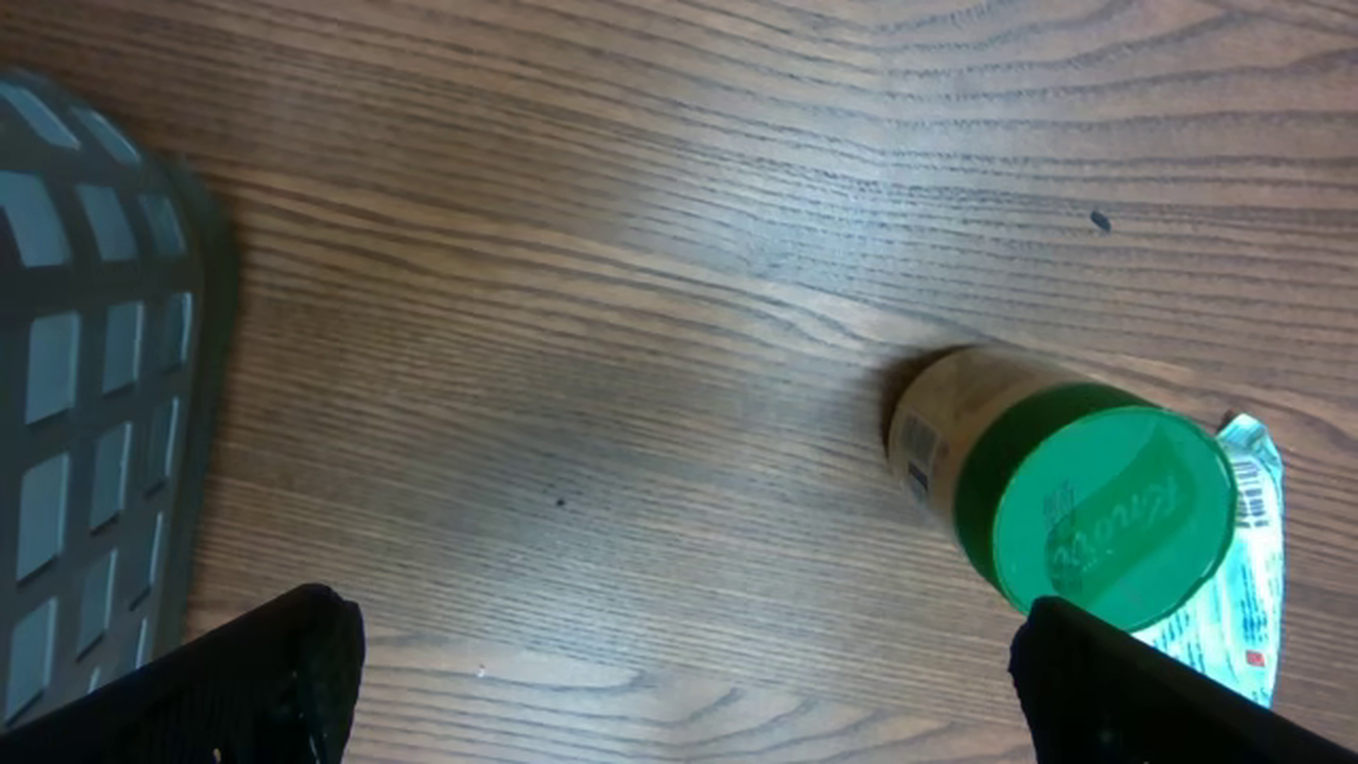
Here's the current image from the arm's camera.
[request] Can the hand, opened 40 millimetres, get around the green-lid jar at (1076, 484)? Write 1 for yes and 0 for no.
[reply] 0
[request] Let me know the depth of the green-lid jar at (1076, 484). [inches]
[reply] 6.9 inches
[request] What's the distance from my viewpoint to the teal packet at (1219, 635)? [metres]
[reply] 0.250 metres
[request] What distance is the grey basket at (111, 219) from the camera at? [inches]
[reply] 6.2 inches
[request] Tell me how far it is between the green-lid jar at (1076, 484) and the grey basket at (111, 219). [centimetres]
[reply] 24.3 centimetres
